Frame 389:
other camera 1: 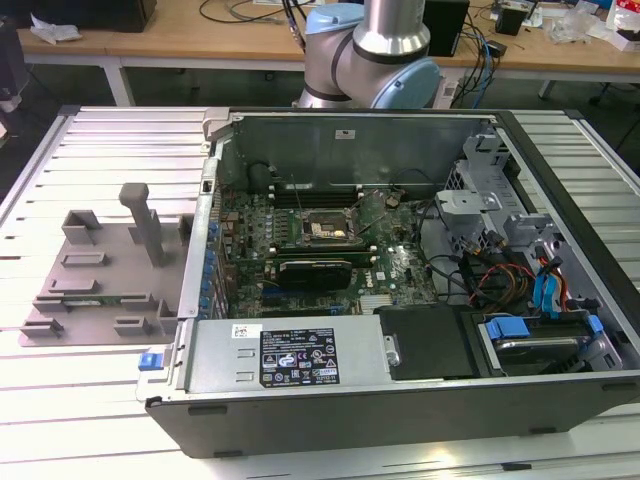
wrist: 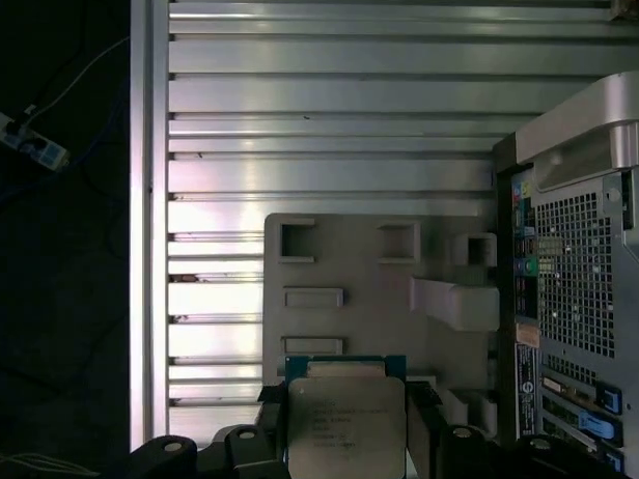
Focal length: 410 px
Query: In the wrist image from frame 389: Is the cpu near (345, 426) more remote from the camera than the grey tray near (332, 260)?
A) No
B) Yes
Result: A)
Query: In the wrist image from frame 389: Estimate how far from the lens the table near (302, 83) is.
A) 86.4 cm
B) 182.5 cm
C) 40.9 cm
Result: C)
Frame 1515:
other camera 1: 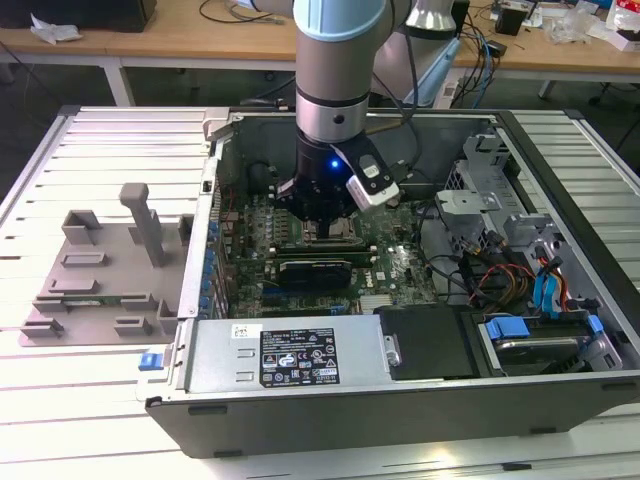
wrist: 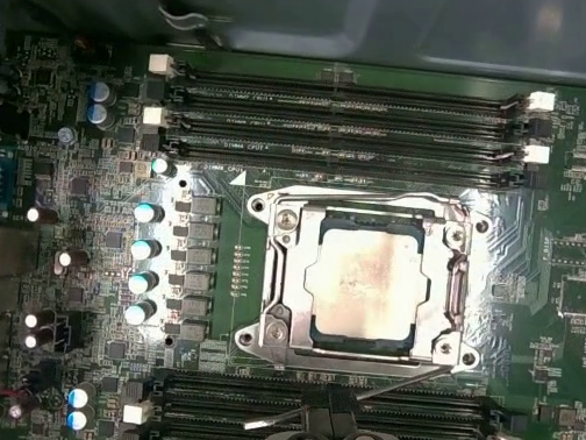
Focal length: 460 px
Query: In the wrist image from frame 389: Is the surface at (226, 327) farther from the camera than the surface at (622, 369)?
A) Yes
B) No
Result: A)
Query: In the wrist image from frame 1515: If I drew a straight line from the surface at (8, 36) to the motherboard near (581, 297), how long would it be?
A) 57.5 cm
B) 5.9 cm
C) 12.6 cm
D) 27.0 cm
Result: D)
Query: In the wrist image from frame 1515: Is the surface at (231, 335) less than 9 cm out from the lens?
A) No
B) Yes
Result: A)
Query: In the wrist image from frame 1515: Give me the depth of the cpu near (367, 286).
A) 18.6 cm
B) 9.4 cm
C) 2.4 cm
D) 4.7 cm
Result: A)
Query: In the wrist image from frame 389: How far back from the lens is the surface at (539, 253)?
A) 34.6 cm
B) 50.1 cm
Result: A)
